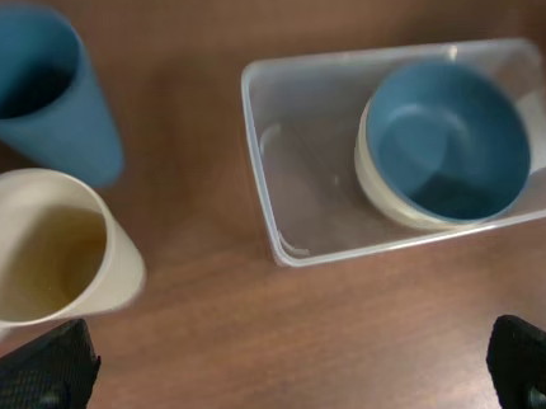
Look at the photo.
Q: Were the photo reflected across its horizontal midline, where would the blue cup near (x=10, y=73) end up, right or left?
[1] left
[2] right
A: [1]
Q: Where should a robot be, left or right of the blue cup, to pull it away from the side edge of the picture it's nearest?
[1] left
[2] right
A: [2]
